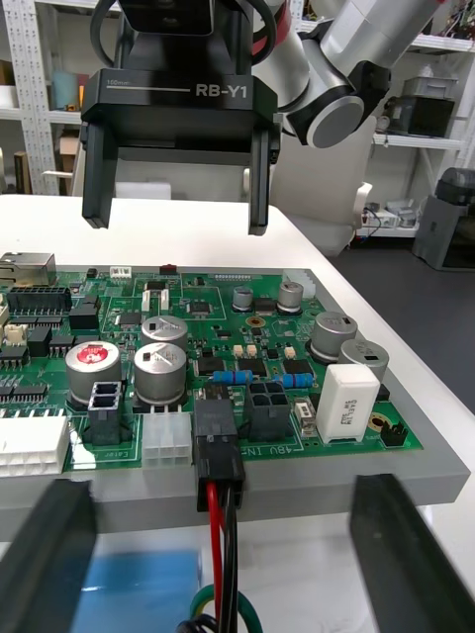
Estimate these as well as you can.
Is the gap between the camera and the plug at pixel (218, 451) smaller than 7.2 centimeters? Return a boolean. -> False
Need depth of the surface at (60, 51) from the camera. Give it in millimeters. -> Looks like 2725 millimeters.
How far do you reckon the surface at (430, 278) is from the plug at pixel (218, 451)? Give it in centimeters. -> Estimated: 344 centimeters.
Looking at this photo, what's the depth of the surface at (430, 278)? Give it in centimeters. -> 313 centimeters.
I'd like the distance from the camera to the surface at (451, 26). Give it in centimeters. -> Around 287 centimeters.
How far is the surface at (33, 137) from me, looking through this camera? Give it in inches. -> Close to 105 inches.
